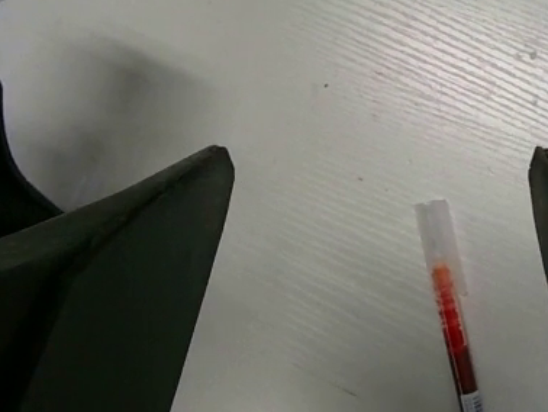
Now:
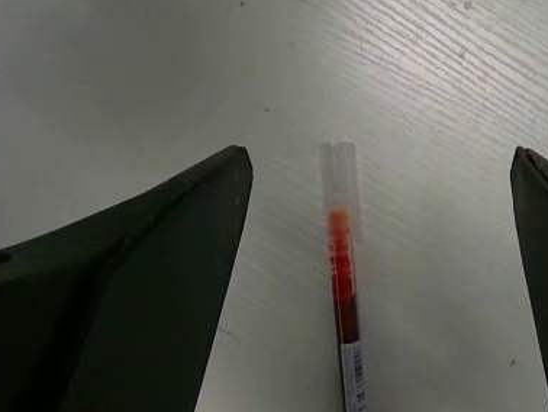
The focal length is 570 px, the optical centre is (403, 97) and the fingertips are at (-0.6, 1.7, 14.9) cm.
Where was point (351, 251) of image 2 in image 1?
[458, 303]
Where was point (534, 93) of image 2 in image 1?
out of view
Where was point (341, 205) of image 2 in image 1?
[442, 260]
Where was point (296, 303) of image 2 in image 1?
[412, 359]
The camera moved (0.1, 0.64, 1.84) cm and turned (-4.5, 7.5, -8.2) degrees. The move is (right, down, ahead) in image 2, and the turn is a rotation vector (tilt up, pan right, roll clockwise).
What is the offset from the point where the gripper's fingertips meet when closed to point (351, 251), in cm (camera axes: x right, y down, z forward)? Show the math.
Match in image 1: (458, 303)
Lens distortion: small
Corrected for the turn = (458, 303) rotated by (4.5, -7.5, 8.2) degrees = (357, 254)
Disparity in x = 357 - 351 = 6 px, too small to triangulate
Depth by eye ≈ 24.3 cm
Right of the camera = (x - centre x) × depth / focal length = (351 - 403) × 24.3 / 570 = -2.2 cm
Down from the camera = (y - centre y) × depth / focal length = (251 - 97) × 24.3 / 570 = 6.6 cm
Offset = (right, down, depth) - fingertips = (-2.2, 6.6, 24.3) - (-0.6, 1.7, 14.9) = (-1.6, 4.9, 9.4) cm
If I closed now, would that point be between the fingertips? no
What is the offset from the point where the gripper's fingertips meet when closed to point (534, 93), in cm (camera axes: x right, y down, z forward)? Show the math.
Match in image 1: out of view, so can't triangulate
Depth by eye ≈ 25.1 cm
Right of the camera = (x - centre x) × depth / focal length = (534 - 403) × 25.1 / 570 = 5.8 cm
Down from the camera = (y - centre y) × depth / focal length = (93 - 97) × 25.1 / 570 = -0.2 cm
Offset = (right, down, depth) - fingertips = (5.8, -0.2, 25.1) - (-0.6, 1.7, 14.9) = (6.4, -1.9, 10.2) cm
If I closed now, would that point be between the fingertips? no
